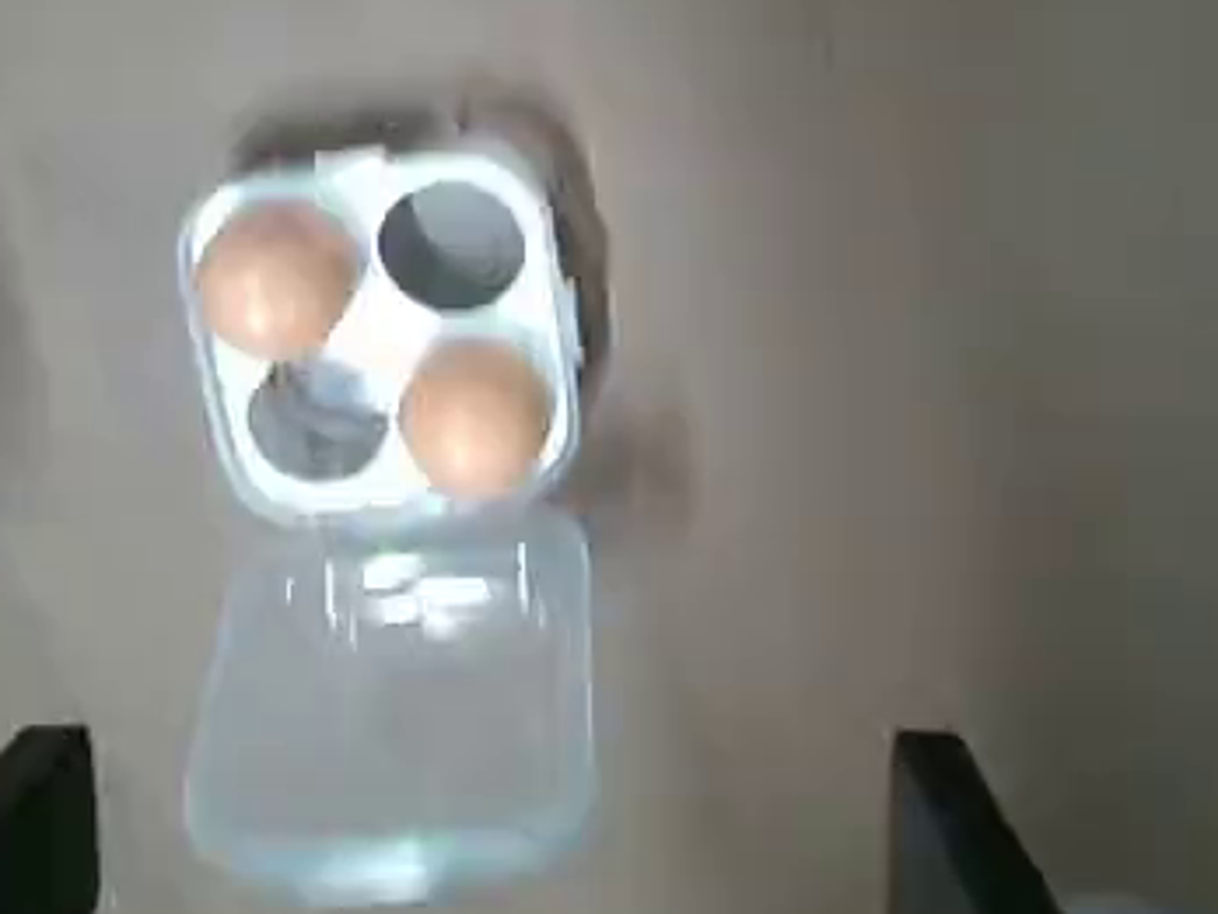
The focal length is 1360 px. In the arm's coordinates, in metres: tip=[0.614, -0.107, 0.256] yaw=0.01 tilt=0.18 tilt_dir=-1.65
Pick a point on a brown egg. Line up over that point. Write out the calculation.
Brown egg: at (477, 397)
Where the gripper would land: (574, 218)
Offset right in the picture ≈ -0.025 m
Offset up in the picture ≈ -0.041 m
Picture right, in the arm's axes = (cos(yaw), sin(yaw)) = (cos(0.01), sin(0.01)) = (1.000, 0.010)
Picture up, in the arm's axes = (-sin(yaw), cos(yaw)) = (-0.010, 1.000)
Move = offset right × picture right + offset up × picture up = -0.025 × (1.000, 0.010) + (-0.041) × (-0.010, 1.000) = (-0.025, -0.041) m
New position = tip + move = (0.614, -0.107) + (-0.025, -0.041) = (0.589, -0.148) m
Distance to move = √((-0.025)² + (-0.041)²) = 0.048 m
Lined up before moving (within 0.02 m)? 0.048 ≥ 0.02, so no
